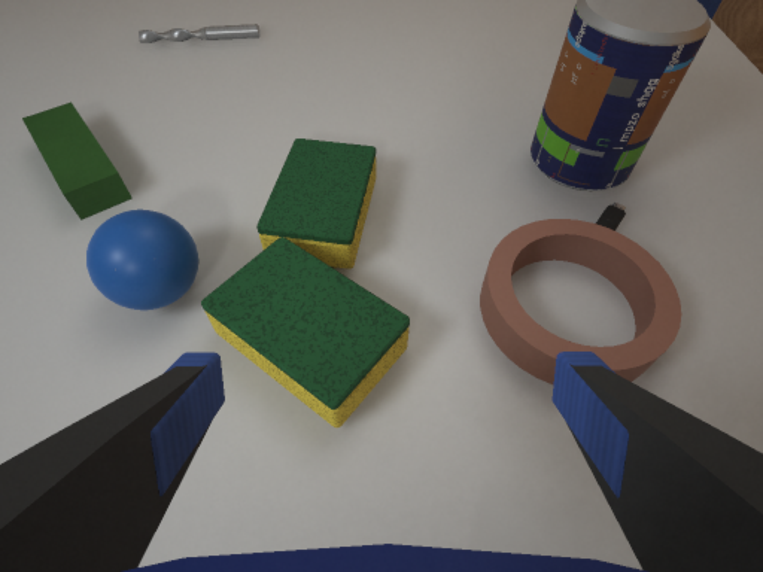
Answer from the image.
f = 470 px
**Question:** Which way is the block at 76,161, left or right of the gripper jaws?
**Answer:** Left

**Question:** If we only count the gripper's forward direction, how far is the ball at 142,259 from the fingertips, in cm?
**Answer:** 12.1 centimeters

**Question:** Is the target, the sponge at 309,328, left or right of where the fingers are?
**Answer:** Left

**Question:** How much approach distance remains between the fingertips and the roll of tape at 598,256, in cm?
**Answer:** 17.4 centimeters

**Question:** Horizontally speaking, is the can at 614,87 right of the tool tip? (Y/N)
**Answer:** Y

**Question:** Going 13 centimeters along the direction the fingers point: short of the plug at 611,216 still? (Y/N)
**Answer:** Y

